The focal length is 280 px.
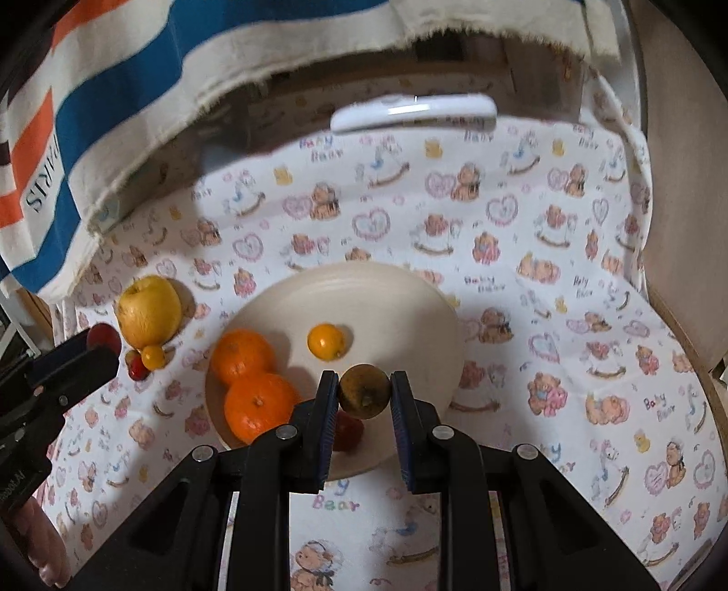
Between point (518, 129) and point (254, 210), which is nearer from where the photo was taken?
point (518, 129)

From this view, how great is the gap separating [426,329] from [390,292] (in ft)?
0.171

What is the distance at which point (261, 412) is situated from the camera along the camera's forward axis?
0.468 feet

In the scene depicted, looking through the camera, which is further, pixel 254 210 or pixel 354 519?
pixel 254 210

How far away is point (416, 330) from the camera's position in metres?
0.208

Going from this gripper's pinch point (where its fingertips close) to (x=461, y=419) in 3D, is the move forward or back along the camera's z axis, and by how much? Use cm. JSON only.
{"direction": "forward", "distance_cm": 2.9}

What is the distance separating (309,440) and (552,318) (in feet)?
0.804

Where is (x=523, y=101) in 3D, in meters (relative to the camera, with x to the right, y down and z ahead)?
(0.166, -0.214, 0.195)

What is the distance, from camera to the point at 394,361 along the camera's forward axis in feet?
0.645

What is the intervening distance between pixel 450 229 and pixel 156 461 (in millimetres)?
345

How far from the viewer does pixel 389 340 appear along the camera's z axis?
212 millimetres

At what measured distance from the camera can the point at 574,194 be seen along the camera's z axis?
0.213m

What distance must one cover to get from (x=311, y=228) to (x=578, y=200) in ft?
0.924

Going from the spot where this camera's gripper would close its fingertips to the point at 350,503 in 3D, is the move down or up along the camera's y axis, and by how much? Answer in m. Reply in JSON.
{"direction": "down", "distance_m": 0.077}

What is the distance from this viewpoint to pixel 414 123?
19.0cm

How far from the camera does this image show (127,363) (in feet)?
0.780

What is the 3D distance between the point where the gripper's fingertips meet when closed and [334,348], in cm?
6.8

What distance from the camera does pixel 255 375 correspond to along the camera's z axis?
0.162 meters

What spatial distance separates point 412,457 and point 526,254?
0.836 ft

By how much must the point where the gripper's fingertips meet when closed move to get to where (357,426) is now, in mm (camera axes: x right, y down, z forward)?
(-5, 33, 23)

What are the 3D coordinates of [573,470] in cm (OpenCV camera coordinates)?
(12.5, 9.8, 11.0)

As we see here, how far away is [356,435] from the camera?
0.494 ft

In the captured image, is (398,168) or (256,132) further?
(256,132)

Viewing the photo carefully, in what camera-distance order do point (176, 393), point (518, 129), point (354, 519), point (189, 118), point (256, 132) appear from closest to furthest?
point (354, 519) → point (189, 118) → point (518, 129) → point (176, 393) → point (256, 132)

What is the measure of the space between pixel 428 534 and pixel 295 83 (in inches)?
18.24

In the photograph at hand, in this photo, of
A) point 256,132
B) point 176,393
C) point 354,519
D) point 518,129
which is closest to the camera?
point 354,519

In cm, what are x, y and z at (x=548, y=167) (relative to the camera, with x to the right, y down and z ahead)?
(18.0, -13.6, 20.3)
